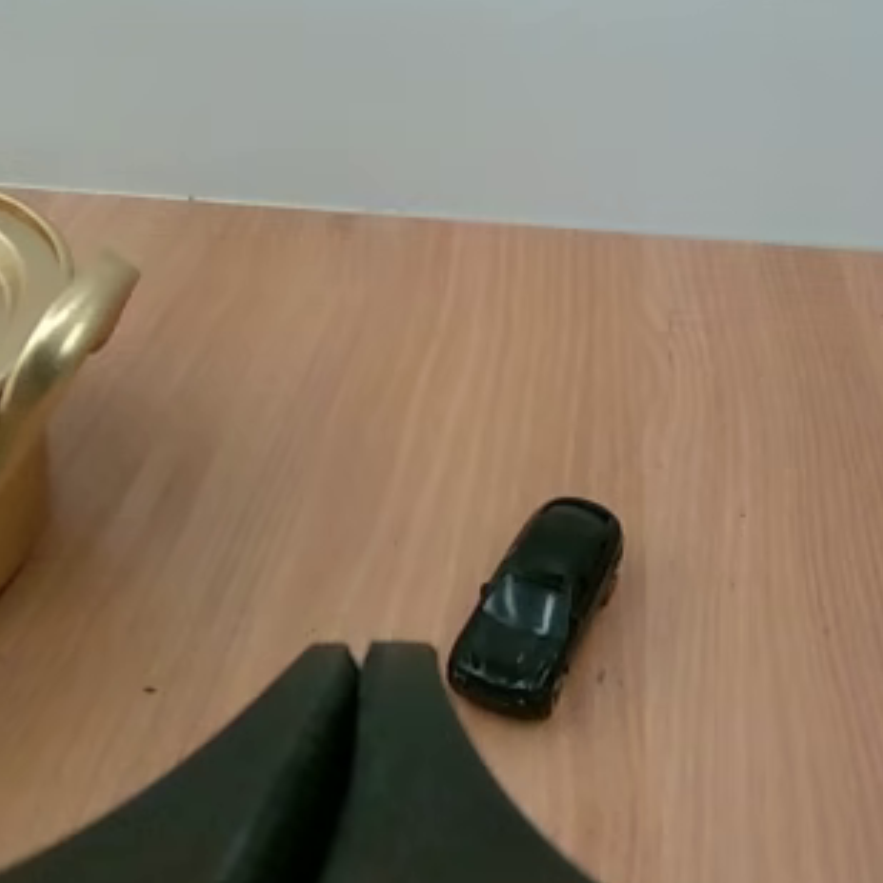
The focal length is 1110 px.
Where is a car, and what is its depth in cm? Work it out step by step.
Location: (552, 584)
Opposite edges: (492, 580), (584, 627)
Span in pixels = sqrt((584 - 492)**2 + (627 - 580)**2) = 103 px
Actual span ~ 2.6 cm
Distance = focal length * actual span / span in pixels = 1110 * 2.6 / 103 = 28.0 cm
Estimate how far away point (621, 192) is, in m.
0.478
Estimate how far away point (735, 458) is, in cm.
35.7
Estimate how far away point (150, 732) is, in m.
0.262
